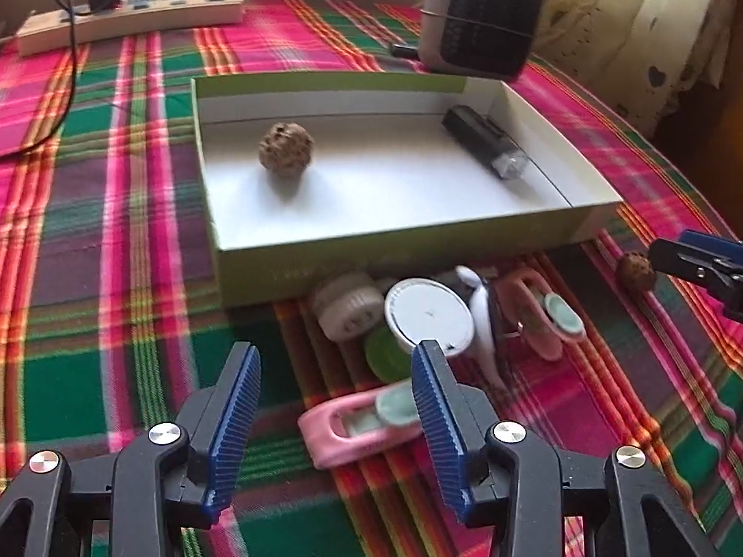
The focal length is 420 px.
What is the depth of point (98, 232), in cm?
18.6
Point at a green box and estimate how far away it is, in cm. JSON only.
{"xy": [389, 197], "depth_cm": 23.3}
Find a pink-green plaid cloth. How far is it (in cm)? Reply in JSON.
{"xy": [35, 303], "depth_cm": 15.3}
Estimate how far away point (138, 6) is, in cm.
35.6
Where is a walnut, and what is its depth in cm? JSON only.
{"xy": [286, 145], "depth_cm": 21.4}
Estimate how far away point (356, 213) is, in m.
0.220
